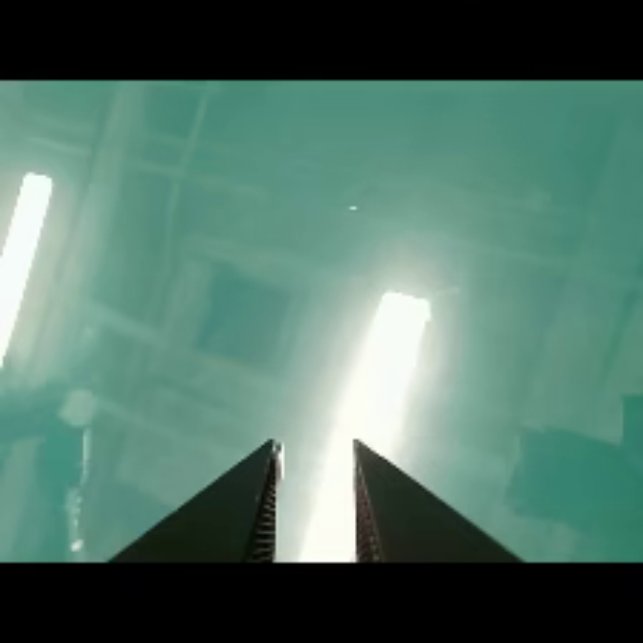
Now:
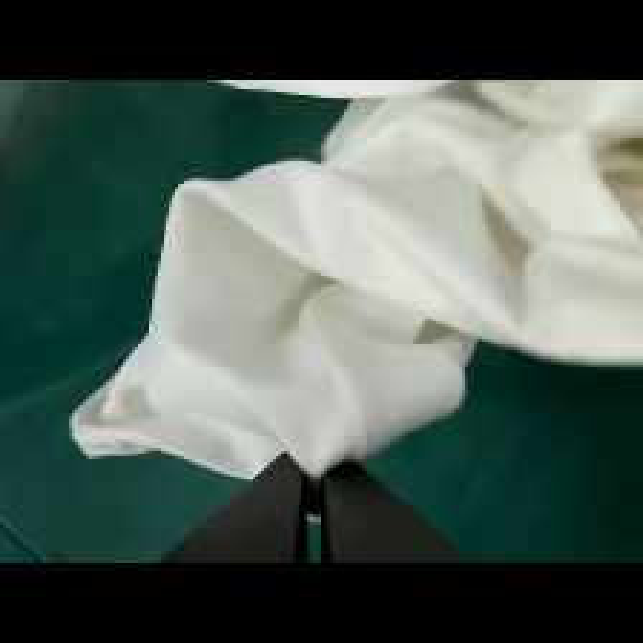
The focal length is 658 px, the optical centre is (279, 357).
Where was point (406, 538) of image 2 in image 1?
on the gripper
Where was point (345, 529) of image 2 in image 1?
on the gripper
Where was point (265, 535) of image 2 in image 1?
on the gripper
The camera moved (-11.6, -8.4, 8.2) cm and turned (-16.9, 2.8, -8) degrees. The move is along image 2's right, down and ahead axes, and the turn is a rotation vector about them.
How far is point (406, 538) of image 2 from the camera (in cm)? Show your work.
Same point in image 1: it moves with the camera, so can't triangulate
Estimated depth: about 11.3 cm
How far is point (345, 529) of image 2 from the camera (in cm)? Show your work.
Same point in image 1: it moves with the camera, so can't triangulate
Estimated depth: about 12.0 cm
